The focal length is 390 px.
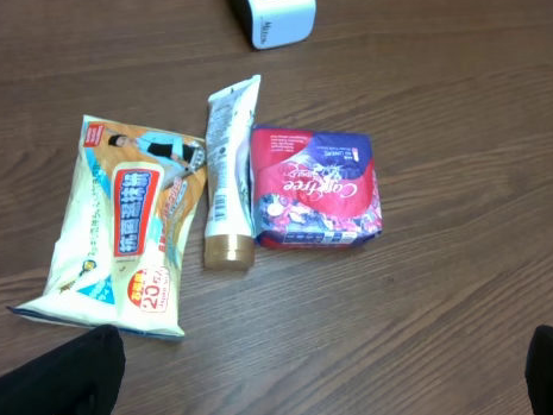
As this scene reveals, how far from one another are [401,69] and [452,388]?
0.426 metres

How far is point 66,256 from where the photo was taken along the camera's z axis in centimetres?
37.1

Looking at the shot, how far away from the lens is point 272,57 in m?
0.514

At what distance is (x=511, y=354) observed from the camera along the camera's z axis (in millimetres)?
419

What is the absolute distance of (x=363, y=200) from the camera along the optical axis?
39.4 cm

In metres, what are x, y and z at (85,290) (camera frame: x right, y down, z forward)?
(-0.161, 0.071, 0.344)

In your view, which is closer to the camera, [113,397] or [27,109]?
[113,397]

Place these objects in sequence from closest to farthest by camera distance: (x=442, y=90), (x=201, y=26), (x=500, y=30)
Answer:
(x=201, y=26)
(x=442, y=90)
(x=500, y=30)

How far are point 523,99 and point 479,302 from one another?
353 mm

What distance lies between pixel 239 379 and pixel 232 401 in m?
0.019

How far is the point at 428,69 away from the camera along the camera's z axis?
56.0 centimetres

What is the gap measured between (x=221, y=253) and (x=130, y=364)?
0.127 metres

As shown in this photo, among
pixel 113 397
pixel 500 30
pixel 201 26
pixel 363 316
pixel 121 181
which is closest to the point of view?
pixel 113 397

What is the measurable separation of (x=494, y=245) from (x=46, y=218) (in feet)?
1.657

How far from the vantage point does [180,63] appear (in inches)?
19.13

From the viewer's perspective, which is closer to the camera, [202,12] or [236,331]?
[236,331]

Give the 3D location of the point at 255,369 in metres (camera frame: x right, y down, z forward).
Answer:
(-0.020, 0.155, 0.373)

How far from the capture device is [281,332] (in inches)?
15.30

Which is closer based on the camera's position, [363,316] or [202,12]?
[363,316]

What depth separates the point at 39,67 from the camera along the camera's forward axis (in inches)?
17.80

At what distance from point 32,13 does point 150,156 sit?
0.817 feet

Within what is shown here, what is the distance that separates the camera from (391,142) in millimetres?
498

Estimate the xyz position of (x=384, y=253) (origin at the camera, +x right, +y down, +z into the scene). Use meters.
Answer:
(0.126, 0.054, 0.438)
